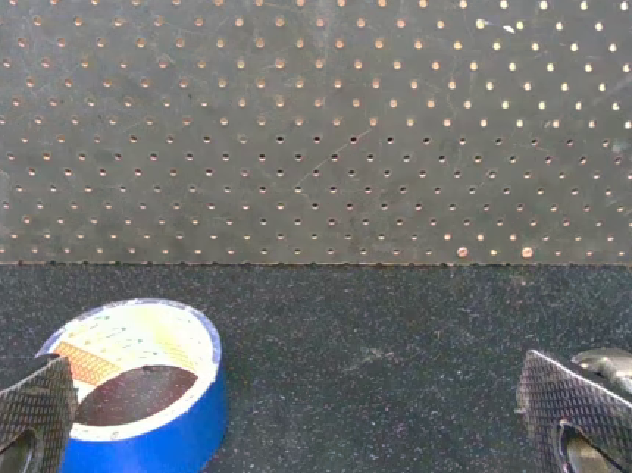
For this image, determine the depth of the hammer @ x=623, y=365. Measure in metres. Just the number. -> 0.276
Does the hammer @ x=623, y=365 lie left or right of the jaws? -> right
to point at the tape @ x=141, y=387 how must the gripper move in left right and up down
Measure in metres. Just the number. Count right and up as positive. -> [-0.094, -0.150]
How much more forward travel do the fingers need to be level with the tape @ x=141, y=387 in metres? Just the number. -> 0.125
